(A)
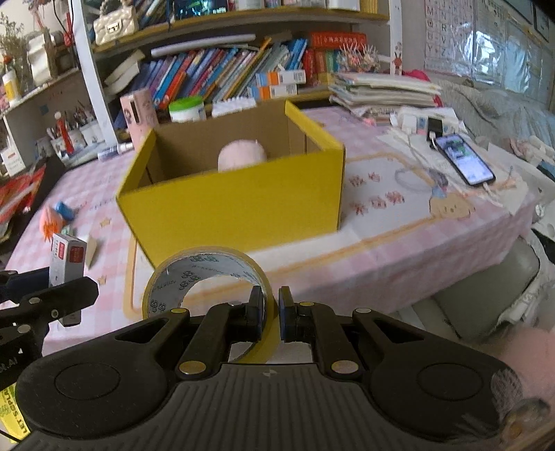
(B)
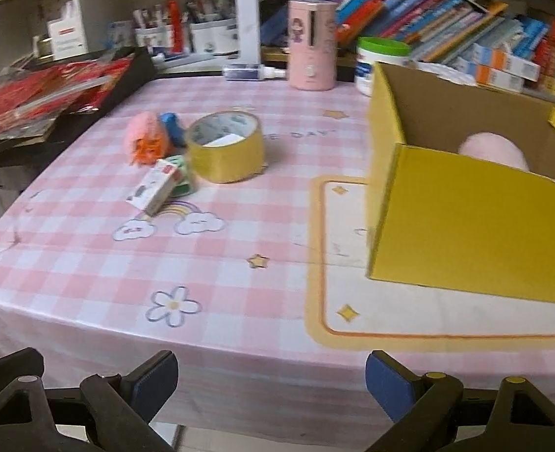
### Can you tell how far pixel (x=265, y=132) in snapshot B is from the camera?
About 19.1 inches.

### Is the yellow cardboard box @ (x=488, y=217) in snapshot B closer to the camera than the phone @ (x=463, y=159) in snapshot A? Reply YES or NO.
YES.

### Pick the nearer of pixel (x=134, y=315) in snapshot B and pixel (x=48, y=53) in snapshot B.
Pixel (x=134, y=315) in snapshot B.

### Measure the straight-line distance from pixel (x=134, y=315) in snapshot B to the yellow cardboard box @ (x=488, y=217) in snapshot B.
About 10.4 inches.

